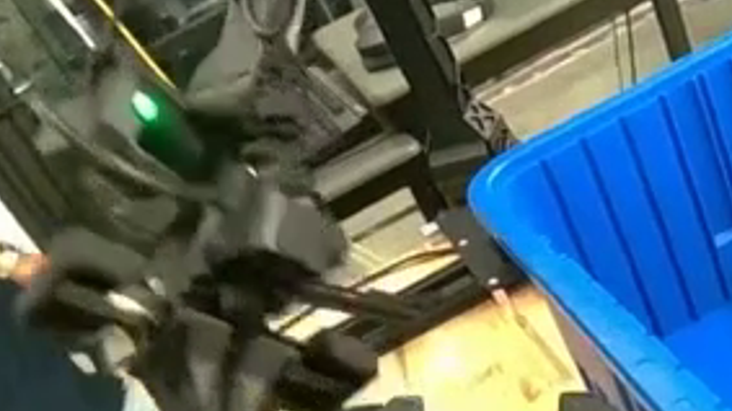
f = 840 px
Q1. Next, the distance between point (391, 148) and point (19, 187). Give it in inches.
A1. 20.2in

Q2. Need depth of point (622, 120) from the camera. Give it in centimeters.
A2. 59.6cm

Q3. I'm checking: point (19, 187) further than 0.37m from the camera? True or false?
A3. true

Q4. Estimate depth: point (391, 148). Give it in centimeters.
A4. 112.6cm

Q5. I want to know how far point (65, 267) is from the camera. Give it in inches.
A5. 15.9in

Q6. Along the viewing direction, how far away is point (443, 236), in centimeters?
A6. 97.6cm

